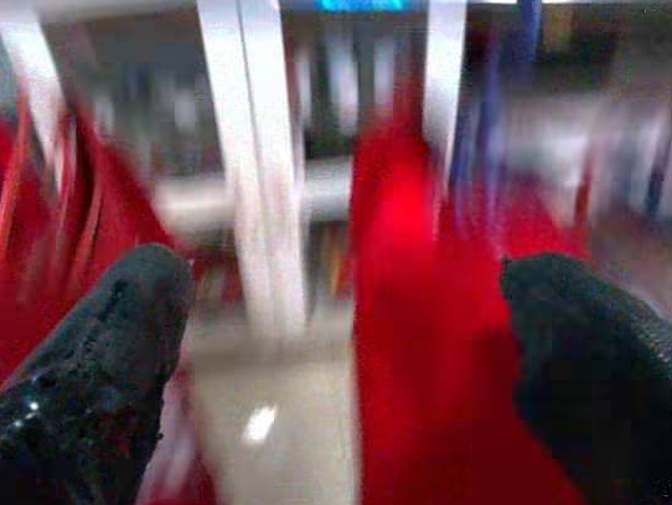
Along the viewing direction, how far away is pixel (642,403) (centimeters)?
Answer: 6.7 centimeters.
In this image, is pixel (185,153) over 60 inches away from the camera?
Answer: Nope.
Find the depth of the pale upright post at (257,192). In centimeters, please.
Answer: 93.9 centimeters.
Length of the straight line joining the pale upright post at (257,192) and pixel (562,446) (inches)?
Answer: 34.9 inches.
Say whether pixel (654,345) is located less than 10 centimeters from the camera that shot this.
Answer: Yep.
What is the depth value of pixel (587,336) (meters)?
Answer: 0.076 meters.
